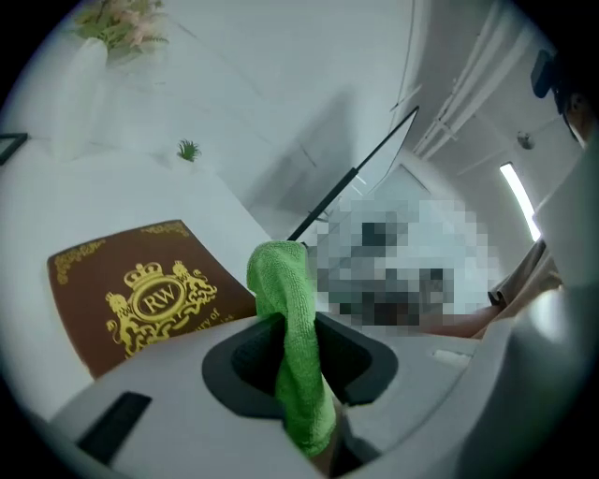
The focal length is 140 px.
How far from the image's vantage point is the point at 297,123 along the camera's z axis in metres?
0.529

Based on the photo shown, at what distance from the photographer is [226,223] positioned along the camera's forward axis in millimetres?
308

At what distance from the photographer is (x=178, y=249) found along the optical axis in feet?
0.409

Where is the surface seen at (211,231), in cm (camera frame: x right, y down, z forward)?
(-17.1, -1.8, 25.1)

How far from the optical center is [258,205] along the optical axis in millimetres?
832

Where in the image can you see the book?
(141, 300)

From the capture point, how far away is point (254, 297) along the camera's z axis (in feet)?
0.514

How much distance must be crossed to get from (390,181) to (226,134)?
2.577m

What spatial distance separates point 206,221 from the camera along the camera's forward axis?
26.1 centimetres

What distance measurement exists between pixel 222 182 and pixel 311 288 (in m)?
0.502

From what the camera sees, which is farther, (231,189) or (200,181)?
(231,189)

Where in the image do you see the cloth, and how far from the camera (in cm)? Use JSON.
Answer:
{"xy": [292, 355], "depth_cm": 7.7}

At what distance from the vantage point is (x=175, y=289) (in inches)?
3.80

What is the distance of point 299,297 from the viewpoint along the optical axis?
0.090 meters

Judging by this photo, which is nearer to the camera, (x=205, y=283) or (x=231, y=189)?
(x=205, y=283)

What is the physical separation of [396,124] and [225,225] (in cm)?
221.4

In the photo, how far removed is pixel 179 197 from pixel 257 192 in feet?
1.722

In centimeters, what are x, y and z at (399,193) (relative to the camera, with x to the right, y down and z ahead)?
(171.5, -81.1, 204.5)

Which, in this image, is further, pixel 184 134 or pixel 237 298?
pixel 184 134
